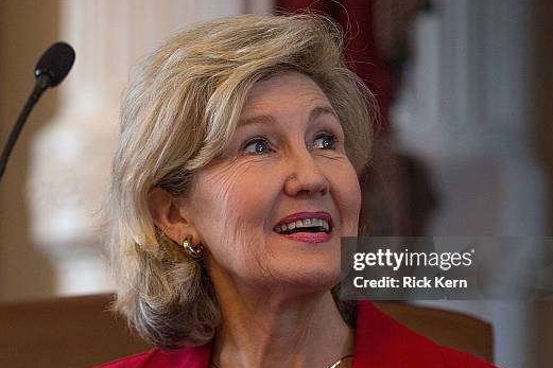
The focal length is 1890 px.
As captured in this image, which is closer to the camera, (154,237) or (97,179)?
(154,237)

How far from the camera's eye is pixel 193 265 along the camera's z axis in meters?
3.13

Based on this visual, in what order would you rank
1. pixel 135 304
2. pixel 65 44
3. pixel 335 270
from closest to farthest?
pixel 335 270, pixel 135 304, pixel 65 44

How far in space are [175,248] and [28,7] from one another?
1.57m

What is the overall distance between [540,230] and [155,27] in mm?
1143

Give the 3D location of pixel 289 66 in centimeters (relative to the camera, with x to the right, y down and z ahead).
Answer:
(2, -18, 295)

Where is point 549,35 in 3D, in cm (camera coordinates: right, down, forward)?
(54, -29, 373)

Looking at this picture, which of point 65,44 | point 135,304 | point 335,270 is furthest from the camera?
point 65,44

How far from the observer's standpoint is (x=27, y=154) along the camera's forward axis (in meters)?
4.57

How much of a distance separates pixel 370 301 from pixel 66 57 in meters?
0.90

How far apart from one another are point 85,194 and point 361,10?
0.89 m

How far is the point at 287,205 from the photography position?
2.81 m

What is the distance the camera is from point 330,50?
3061 millimetres

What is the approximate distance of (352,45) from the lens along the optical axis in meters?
3.83

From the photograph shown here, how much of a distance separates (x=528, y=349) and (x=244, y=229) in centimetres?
83

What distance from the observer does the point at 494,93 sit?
12.3 feet

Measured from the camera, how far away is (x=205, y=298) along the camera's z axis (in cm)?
316

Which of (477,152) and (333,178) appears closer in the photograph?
(333,178)

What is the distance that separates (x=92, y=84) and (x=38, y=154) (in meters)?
0.27

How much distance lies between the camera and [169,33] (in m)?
4.18

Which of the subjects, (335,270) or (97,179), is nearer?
(335,270)

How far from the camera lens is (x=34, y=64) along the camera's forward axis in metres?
4.48

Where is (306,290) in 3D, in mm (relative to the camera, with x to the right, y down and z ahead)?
(44, 159, 2830)
